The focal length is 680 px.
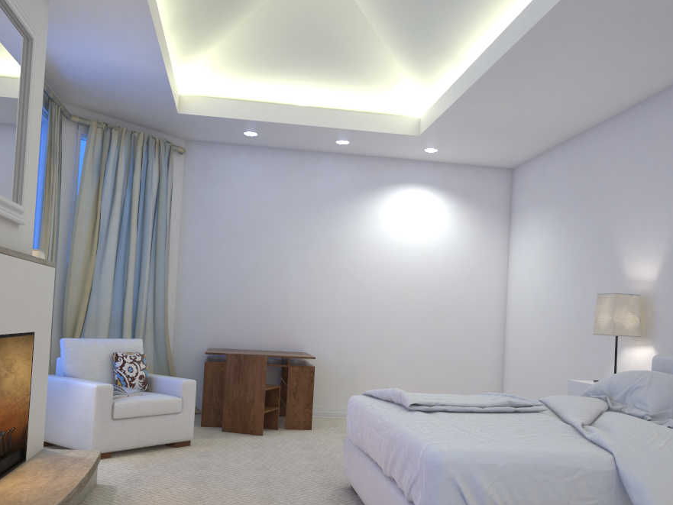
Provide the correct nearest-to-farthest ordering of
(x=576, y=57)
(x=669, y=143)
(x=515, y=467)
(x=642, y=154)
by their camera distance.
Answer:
(x=515, y=467) < (x=576, y=57) < (x=669, y=143) < (x=642, y=154)

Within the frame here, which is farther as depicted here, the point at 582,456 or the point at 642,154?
the point at 642,154

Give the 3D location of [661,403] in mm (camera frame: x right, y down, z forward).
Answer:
(1624, 757, 3359)

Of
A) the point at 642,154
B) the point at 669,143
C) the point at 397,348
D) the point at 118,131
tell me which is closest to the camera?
the point at 669,143

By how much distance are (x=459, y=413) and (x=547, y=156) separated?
3656 millimetres

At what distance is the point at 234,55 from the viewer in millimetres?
5371

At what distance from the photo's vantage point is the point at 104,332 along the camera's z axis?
17.8 feet

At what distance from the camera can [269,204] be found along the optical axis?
637cm

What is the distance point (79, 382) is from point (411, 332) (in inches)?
130

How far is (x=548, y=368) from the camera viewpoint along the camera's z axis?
5649mm

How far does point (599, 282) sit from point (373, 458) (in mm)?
2800

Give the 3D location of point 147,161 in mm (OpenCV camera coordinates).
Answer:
(-1620, -777, 5855)

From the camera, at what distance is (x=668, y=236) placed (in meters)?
4.25

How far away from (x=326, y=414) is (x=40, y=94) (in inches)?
153

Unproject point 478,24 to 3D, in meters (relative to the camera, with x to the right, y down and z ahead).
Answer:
(0.89, -1.43, 4.38)

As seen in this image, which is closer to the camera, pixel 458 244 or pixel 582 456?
pixel 582 456

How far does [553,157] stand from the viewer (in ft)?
19.4

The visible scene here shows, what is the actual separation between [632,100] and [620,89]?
25 centimetres

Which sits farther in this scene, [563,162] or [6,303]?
[563,162]

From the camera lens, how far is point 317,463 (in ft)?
13.8

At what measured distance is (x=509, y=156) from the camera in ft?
20.6

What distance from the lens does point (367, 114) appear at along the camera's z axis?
5729 millimetres

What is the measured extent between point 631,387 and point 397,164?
3.50 meters
